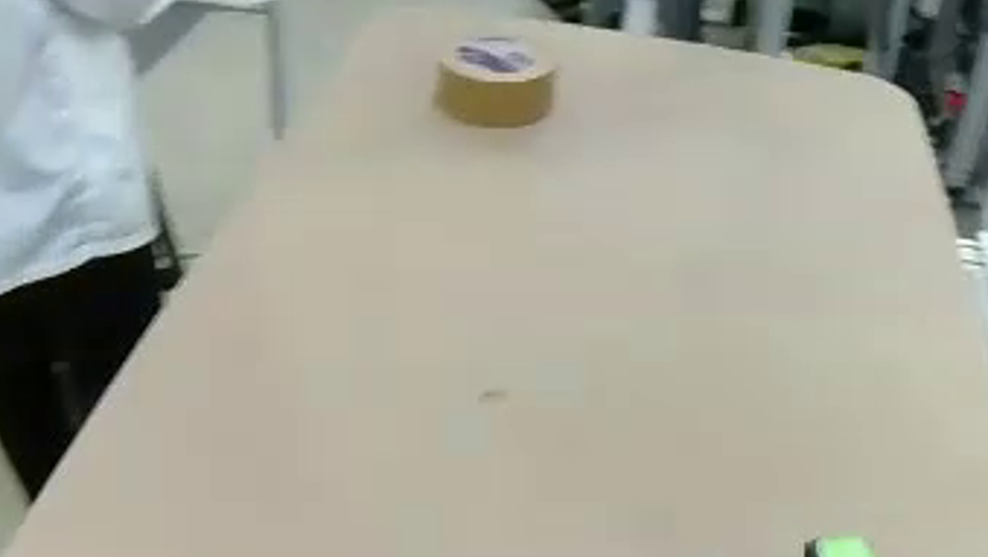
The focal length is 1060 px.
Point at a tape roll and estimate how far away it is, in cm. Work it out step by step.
Location: (499, 86)
Opposite edges: (439, 75), (552, 87)
Size in the image = sqrt((552 - 439)^2 + (87 - 75)^2) = 114 px
True size ≈ 10.2 cm
Distance = focal length * true size / size in the image = 1060 * 10.2 / 114 = 94.8 cm
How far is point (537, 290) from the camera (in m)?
0.759
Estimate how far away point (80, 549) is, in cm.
56.0
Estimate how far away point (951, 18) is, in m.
2.463
